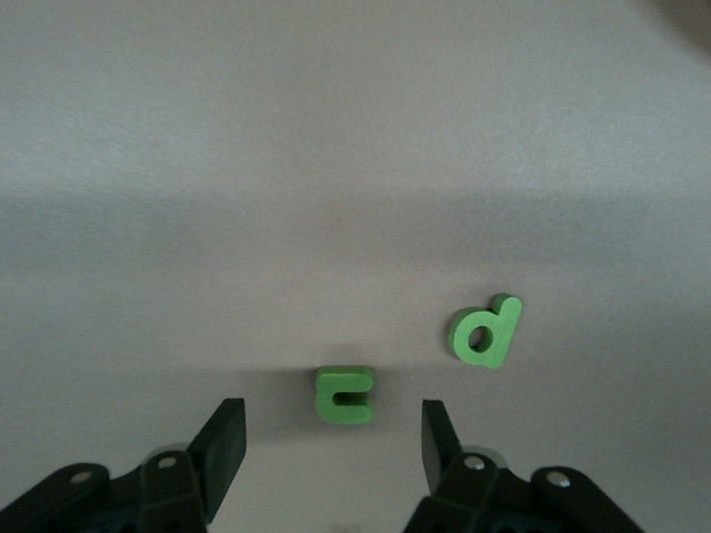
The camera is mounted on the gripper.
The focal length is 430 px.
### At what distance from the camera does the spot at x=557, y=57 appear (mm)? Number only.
170

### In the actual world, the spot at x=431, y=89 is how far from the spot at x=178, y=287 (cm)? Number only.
13.0

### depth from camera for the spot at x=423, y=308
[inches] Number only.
7.3

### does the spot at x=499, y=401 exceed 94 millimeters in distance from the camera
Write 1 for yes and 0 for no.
1

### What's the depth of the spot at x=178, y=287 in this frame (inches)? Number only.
7.0

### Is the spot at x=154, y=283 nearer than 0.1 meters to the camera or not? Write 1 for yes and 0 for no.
0

